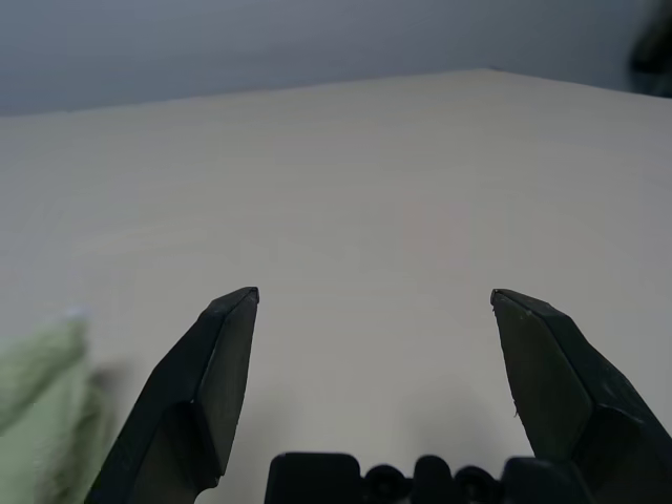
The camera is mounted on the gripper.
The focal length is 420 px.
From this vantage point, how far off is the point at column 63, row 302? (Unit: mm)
about 285 mm
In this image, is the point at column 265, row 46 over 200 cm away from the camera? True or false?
false
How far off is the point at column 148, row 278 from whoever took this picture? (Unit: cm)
about 31 cm
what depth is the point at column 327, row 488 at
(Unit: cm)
about 6 cm
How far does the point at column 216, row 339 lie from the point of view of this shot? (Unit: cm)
about 9 cm
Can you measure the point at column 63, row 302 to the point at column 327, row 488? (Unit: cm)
about 29 cm
